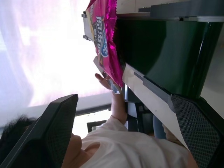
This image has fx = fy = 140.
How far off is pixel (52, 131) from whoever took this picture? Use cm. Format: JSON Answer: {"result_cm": 6.4}
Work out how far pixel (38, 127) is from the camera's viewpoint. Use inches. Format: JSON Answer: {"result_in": 2.4}
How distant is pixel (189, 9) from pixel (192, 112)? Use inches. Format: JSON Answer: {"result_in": 2.3}
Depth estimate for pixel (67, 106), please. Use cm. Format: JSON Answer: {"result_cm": 8.0}
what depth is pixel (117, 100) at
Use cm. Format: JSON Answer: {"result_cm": 77.8}
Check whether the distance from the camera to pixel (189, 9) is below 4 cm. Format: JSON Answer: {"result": false}
